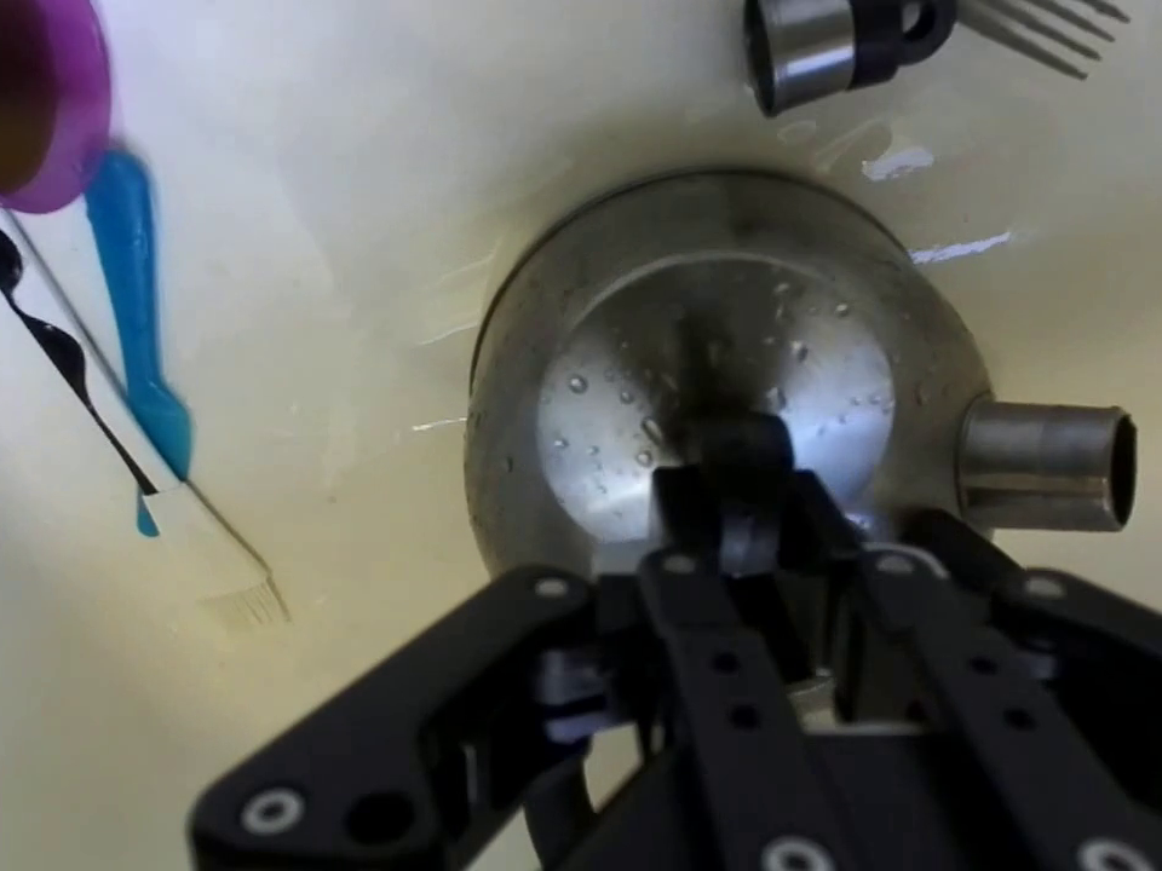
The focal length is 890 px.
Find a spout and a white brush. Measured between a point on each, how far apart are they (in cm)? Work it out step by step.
Spout: pixel (1050, 465), depth ~ 21.3 cm
White brush: pixel (206, 551), depth ~ 40.2 cm
Difference in the image plane ~ 28.3 cm
Depth difference = 40.2 - 21.3 = 18.9 cm
Straight-line distance = sqrt(difference in the image plane**2 + depth difference**2) = sqrt(28.3**2 + 18.9**2) = 34.0 cm
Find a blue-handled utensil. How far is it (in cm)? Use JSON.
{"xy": [134, 303], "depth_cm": 34.2}
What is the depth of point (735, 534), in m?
0.15
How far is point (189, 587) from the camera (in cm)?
41.5
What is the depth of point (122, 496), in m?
0.39
